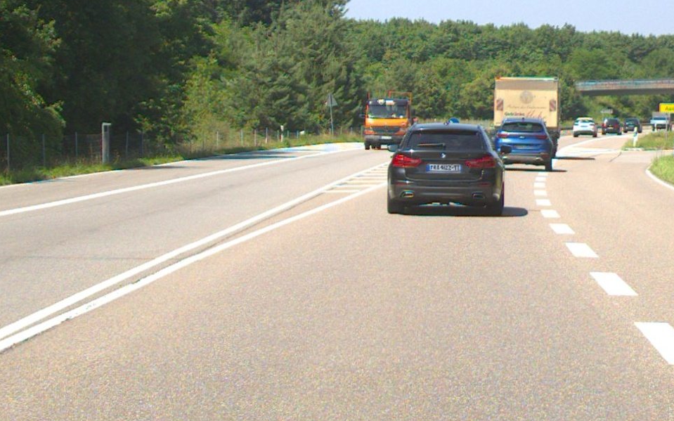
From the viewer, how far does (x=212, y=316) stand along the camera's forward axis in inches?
712

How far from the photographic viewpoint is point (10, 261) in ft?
79.7

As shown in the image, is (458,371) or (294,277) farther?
(294,277)

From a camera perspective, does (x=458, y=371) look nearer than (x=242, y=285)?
Yes

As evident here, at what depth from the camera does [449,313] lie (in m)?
18.4

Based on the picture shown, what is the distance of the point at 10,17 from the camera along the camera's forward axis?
67.6 meters

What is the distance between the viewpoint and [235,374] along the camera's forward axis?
14041 mm

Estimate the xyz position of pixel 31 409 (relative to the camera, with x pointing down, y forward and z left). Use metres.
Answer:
(1.00, 12.35, 1.55)

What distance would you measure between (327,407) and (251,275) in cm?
1014

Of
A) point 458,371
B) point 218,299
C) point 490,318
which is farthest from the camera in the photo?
point 218,299

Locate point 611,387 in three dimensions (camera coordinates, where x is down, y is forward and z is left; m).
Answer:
(0.98, 13.38, -1.53)

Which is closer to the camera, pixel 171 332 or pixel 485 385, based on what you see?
pixel 485 385

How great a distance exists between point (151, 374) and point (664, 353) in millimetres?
3471

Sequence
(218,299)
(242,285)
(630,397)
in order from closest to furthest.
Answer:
(630,397) → (218,299) → (242,285)

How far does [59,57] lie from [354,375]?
6250cm

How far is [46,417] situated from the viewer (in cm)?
1199

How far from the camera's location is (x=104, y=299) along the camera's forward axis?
768 inches

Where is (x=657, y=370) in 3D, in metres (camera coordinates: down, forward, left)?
(0.96, 14.49, -1.93)

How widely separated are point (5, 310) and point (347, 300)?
2862 millimetres

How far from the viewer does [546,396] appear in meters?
13.0

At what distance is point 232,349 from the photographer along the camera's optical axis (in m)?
15.6

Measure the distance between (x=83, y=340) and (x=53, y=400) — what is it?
337cm

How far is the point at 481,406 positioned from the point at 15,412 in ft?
7.85
